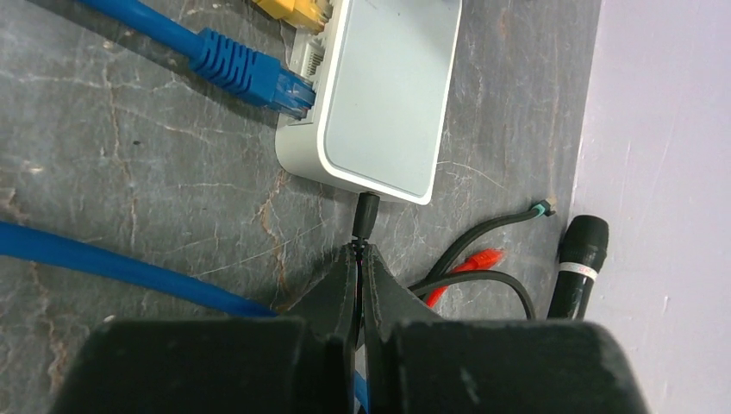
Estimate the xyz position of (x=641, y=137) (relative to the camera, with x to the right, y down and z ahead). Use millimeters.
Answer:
(321, -82, 425)

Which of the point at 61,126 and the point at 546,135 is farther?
the point at 546,135

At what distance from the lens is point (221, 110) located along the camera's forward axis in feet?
0.36

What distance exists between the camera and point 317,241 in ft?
0.48

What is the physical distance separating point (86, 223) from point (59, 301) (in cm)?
1.9

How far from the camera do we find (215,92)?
0.359 ft

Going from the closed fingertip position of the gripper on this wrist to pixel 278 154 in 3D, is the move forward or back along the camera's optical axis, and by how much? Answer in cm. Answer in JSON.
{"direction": "back", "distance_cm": 2.3}

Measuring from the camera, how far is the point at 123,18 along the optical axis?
0.09m

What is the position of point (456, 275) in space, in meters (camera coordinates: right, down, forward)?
(0.055, 0.040, 0.222)

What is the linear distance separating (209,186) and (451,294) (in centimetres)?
17.1

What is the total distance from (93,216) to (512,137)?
0.27 metres

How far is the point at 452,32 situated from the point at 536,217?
0.24 metres

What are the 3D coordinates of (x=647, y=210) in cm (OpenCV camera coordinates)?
(31.4, 0.3, 40.7)

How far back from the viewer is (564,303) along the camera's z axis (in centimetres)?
38.8

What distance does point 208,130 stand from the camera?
10.9 centimetres

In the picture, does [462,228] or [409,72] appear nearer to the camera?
[409,72]

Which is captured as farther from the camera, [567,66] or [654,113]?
[654,113]

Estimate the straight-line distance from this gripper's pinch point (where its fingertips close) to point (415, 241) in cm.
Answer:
5.5

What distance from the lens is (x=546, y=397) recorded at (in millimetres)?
30

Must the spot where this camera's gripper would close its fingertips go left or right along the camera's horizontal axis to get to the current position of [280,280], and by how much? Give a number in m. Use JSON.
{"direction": "left", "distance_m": 0.029}

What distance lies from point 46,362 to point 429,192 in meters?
0.13

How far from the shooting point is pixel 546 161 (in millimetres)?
360

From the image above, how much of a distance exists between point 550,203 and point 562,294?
0.12 m

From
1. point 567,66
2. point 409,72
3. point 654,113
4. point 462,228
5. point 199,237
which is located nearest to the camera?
point 199,237

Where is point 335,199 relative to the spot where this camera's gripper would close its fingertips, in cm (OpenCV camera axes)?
(-1.0, -2.1, 0.1)

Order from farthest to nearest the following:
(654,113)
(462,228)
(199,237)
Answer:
(654,113)
(462,228)
(199,237)

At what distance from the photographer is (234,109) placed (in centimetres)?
11.4
